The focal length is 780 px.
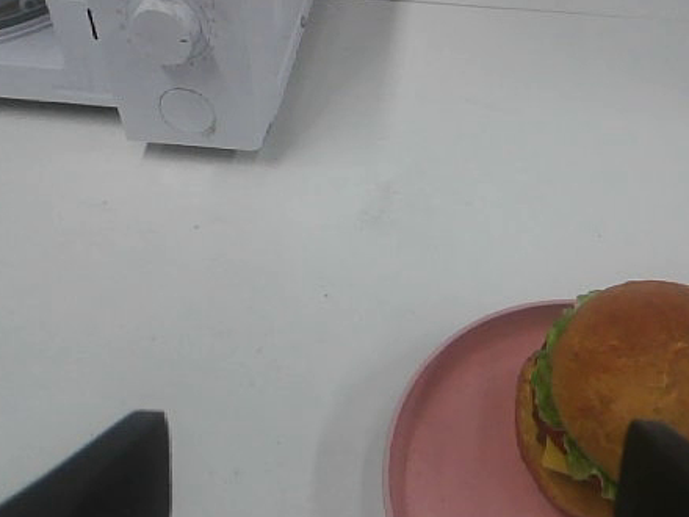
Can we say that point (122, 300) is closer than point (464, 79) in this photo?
Yes

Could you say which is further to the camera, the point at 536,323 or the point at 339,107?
the point at 339,107

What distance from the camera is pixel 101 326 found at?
1.485 ft

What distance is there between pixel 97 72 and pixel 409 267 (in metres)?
0.23

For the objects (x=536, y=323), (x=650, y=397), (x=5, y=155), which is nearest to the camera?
(x=650, y=397)

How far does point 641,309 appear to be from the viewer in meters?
0.32

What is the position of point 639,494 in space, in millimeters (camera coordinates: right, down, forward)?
(43, 34, 111)

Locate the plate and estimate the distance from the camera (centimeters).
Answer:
(450, 469), 37.6 centimeters

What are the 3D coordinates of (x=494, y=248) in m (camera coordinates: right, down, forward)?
(0.094, -0.006, 0.485)

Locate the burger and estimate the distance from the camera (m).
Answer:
(661, 400), 0.297 m

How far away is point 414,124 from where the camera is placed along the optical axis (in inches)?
22.58

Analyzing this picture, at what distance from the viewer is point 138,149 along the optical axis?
561 millimetres

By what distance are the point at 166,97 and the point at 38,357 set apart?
0.589 ft

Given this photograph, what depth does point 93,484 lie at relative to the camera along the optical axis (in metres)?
0.09

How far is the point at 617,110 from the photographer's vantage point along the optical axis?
0.58 meters

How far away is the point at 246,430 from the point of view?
1.325ft

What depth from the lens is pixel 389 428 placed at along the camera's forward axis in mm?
369

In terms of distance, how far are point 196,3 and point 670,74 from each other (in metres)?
0.38

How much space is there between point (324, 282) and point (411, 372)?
0.08 meters
